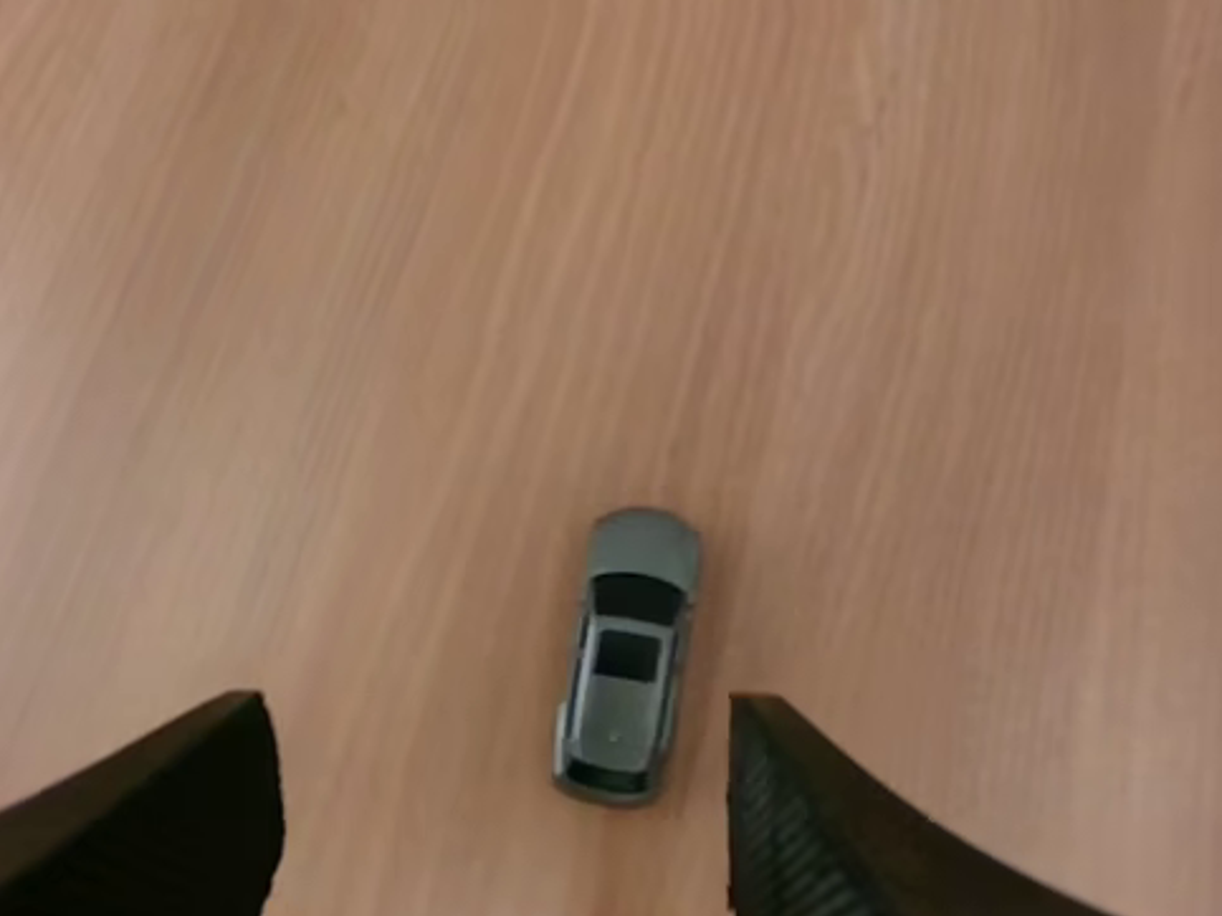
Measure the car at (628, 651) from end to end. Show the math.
Real size ≈ 6.6 cm
Opposite edges: (601, 800), (655, 511)
Apparent size = √((655 - 601)² + (800 - 511)²) = 294 px
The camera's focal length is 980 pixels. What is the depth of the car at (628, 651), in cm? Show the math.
Depth = focal length · real size / apparent size = 980 · 6.6 / 294 = 22.0 cm
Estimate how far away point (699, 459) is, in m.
0.25
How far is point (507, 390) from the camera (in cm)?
25.7
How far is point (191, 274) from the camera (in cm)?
27.1
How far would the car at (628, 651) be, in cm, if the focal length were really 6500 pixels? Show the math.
Depth = focal length · real size / apparent size = 6500 · 6.6 / 294 = 145.9 cm
